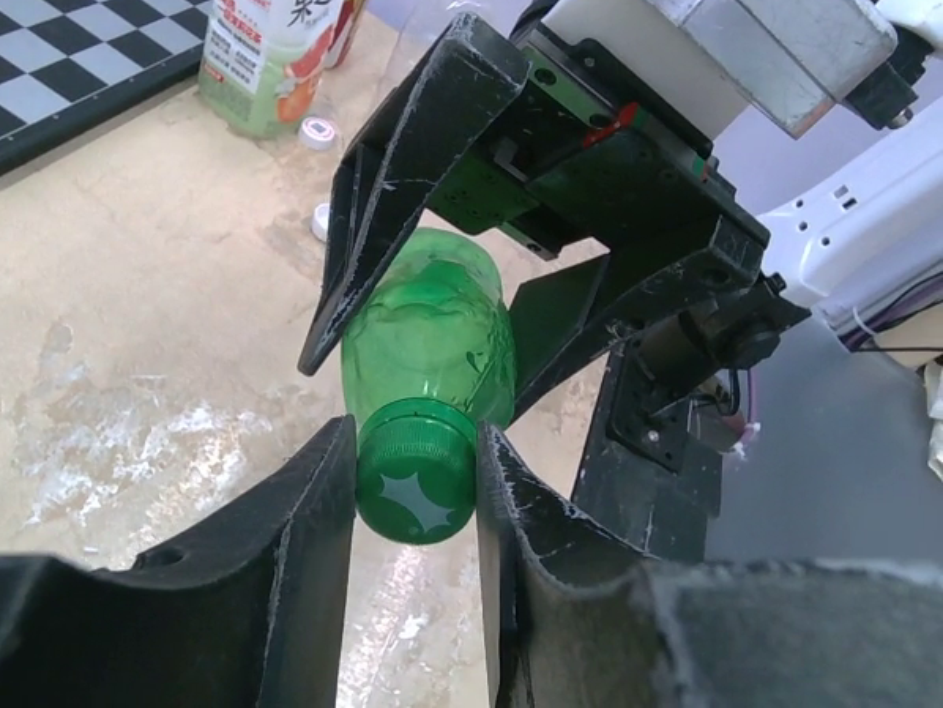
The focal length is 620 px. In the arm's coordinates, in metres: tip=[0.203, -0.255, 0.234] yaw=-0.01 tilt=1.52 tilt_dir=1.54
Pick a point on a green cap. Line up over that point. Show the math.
Green cap: pixel (418, 440)
Going straight down, the gripper lands at: (414, 436)
Offset right in the picture: about -0.001 m
Offset up in the picture: about -0.006 m
Picture right, in the arm's axes = (cos(yaw), sin(yaw)) = (cos(-0.01), sin(-0.01)) = (1.000, -0.010)
Picture up, in the arm's axes = (-sin(yaw), cos(yaw)) = (0.010, 1.000)
Move = offset right * picture right + offset up * picture up = -0.001 * (1.000, -0.010) + (-0.006) * (0.010, 1.000) = (-0.001, -0.006) m
New position = tip + move = (0.203, -0.255) + (-0.001, -0.006) = (0.202, -0.261) m
Distance to move = sqrt((-0.001)^2 + (-0.006)^2) = 0.006 m
Lined up before the move (within 0.02 m)? 0.006 < 0.02, so yes
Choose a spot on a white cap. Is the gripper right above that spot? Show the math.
White cap: pixel (317, 133)
Going straight down, the gripper lands at: (414, 436)
Offset right in the picture: about -0.025 m
Offset up in the picture: about 0.396 m
Picture right, in the arm's axes = (cos(yaw), sin(yaw)) = (cos(-0.01), sin(-0.01)) = (1.000, -0.010)
Picture up, in the arm's axes = (-sin(yaw), cos(yaw)) = (0.010, 1.000)
Move = offset right * picture right + offset up * picture up = -0.025 * (1.000, -0.010) + 0.396 * (0.010, 1.000) = (-0.021, 0.396) m
New position = tip + move = (0.203, -0.255) + (-0.021, 0.396) = (0.182, 0.141) m
Distance to move = sqrt((-0.021)^2 + 0.396^2) = 0.397 m
Lined up (within 0.02 m)? 0.397 >= 0.02, so no
